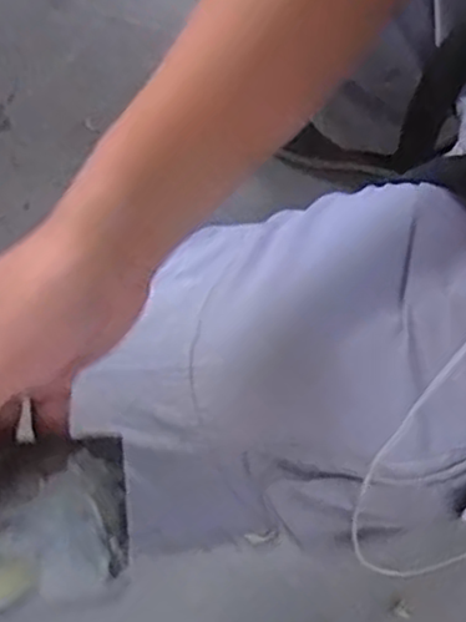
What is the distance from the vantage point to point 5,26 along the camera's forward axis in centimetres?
92.7

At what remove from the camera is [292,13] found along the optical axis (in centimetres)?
36.3

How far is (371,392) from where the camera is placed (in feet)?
1.388

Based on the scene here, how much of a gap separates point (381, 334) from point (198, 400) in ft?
0.347

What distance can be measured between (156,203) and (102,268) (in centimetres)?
3.6

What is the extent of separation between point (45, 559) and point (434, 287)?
8.78 inches

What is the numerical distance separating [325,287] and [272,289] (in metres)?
0.031

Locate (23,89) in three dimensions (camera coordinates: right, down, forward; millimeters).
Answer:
(-221, -238, 881)

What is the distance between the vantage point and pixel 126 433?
1.573ft

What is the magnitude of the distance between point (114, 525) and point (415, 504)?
0.148 metres

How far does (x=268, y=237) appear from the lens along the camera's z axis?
1.640ft

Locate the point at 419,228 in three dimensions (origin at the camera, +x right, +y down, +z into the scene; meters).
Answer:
(0.106, -0.047, 0.458)

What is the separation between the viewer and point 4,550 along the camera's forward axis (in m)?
0.378

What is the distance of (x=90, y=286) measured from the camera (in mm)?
357

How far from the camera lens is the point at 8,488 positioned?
15.28 inches

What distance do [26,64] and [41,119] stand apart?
7.5 cm

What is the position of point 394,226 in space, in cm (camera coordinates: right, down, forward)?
(9.4, -5.0, 46.8)

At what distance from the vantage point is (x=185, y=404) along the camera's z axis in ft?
1.500

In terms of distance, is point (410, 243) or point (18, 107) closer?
point (410, 243)
